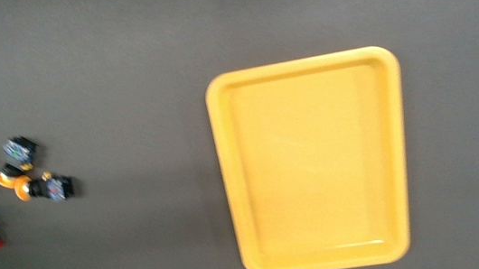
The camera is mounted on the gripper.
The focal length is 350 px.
* **estimated width of the yellow tray (inches):** 10.5
